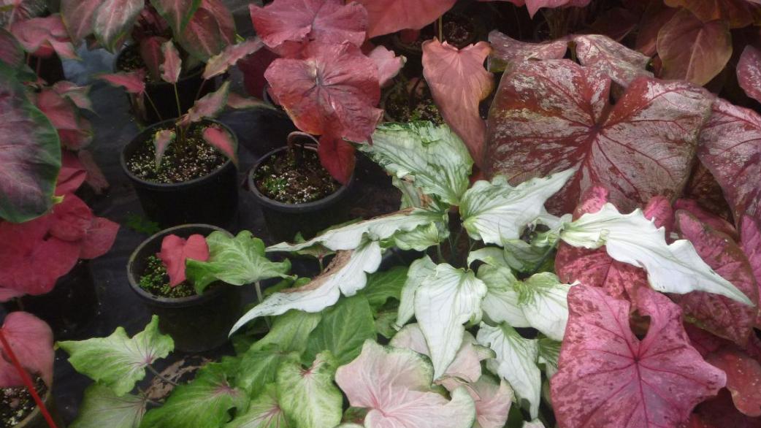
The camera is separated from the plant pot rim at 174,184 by 63 inches.
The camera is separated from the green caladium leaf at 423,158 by 53 inches.
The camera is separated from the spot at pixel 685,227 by 50 inches.
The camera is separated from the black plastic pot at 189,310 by 58 inches.
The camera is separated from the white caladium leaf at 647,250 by 47 inches.
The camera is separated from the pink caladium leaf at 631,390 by 45 inches.
